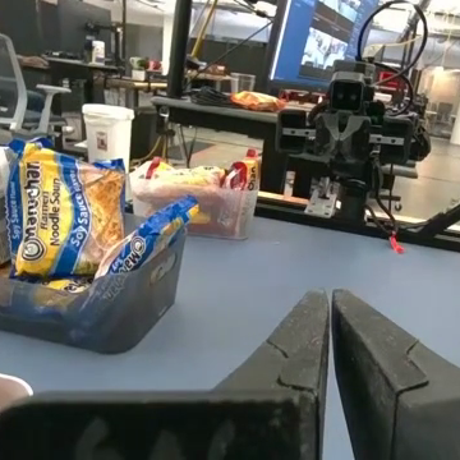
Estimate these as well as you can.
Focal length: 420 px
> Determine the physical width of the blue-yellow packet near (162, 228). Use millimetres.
about 27 mm
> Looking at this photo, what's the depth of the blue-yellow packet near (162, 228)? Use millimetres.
about 349 mm
